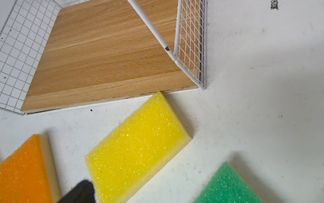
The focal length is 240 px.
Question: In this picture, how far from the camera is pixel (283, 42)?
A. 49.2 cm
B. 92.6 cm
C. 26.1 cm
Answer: C

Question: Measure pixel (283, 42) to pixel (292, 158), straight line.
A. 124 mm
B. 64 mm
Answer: A

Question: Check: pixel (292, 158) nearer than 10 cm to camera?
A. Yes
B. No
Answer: B

